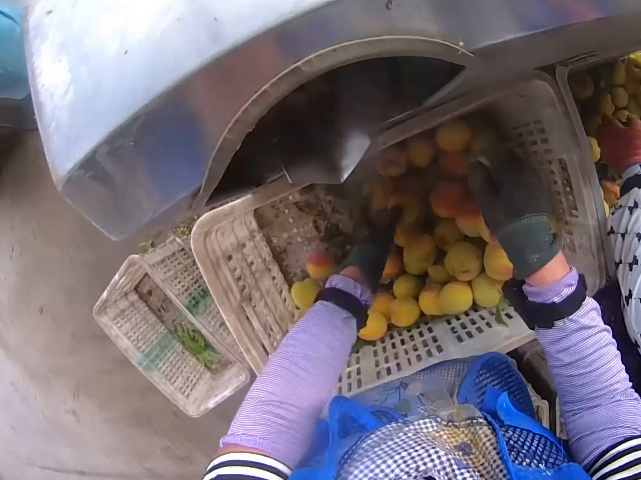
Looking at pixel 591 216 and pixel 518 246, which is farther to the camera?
pixel 591 216

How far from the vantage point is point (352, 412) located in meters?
0.344

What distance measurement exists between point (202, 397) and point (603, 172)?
1403 millimetres

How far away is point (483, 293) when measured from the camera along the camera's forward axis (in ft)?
1.734

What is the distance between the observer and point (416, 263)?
60.5 centimetres

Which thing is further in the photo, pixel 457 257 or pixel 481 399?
pixel 457 257

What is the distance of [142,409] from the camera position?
1635 mm

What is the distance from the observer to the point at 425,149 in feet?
1.899

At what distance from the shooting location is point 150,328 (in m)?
1.221

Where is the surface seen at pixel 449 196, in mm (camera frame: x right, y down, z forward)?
(221, -75, 558)

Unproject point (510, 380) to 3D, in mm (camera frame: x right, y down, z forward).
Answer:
(244, 187, 372)

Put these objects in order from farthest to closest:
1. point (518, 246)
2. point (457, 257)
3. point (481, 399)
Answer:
point (457, 257), point (481, 399), point (518, 246)

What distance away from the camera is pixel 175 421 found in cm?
152.7

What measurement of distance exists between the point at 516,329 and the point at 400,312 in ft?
0.763

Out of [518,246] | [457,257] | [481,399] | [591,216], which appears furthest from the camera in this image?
[457,257]

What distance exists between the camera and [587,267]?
1.329ft

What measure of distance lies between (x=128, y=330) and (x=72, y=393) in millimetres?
1615

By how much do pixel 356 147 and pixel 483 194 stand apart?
0.145 m

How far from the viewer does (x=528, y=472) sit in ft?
0.588

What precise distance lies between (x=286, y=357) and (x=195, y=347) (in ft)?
3.609

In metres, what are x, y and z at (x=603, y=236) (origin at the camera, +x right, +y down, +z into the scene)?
(0.415, -0.004, 0.378)

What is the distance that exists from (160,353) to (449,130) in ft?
4.040
